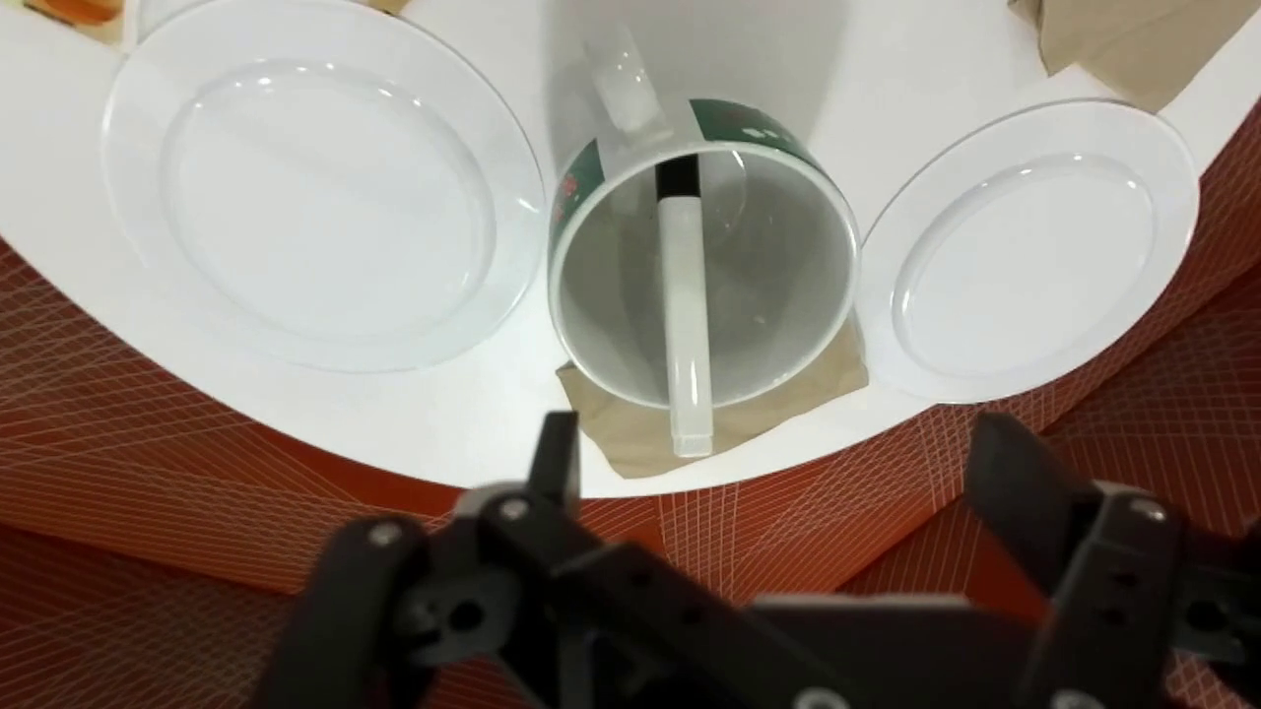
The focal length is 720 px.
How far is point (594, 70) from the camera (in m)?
0.231
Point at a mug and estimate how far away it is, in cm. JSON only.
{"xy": [781, 229], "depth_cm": 31.9}
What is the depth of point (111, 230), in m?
0.316
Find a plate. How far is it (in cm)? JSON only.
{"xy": [321, 168], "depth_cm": 30.8}
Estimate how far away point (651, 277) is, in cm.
33.6
